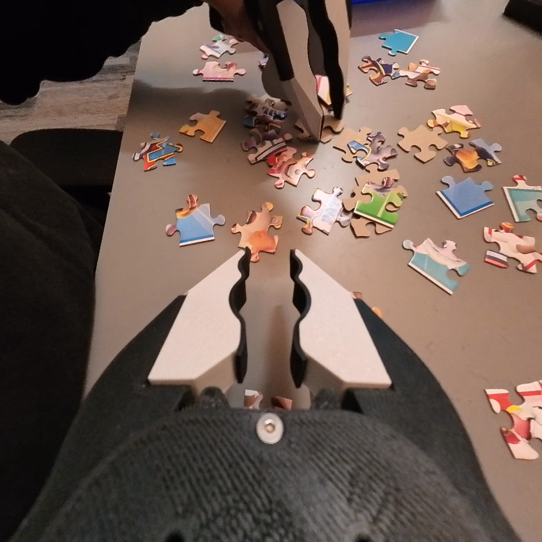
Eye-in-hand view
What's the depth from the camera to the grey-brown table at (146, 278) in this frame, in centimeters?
The depth is 18.9 cm.
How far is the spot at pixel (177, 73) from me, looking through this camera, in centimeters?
About 27.7 cm.
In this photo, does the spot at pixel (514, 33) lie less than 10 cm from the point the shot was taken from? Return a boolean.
false
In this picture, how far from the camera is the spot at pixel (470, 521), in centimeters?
Around 3.8 cm.
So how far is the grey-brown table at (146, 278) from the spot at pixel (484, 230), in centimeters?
It's about 29.0 cm.
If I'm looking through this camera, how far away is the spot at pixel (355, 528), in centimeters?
It's roughly 3.8 cm from the lens.
